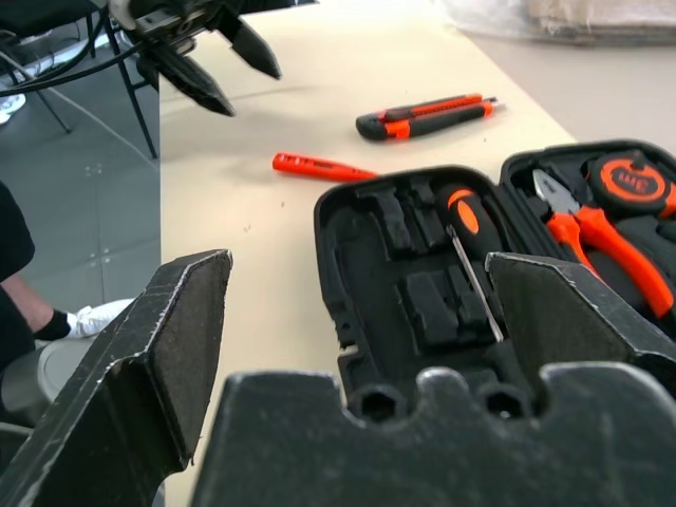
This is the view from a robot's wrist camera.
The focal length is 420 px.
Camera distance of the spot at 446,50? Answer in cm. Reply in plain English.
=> 51 centimetres or so.
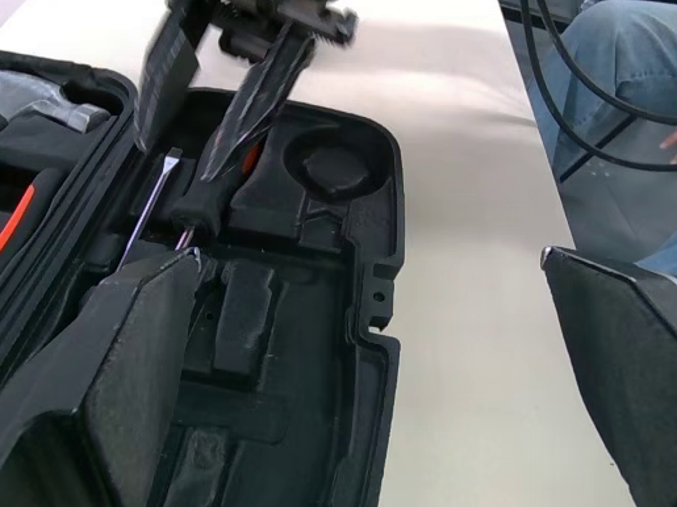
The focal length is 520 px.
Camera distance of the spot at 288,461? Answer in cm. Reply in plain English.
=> 19 centimetres or so.
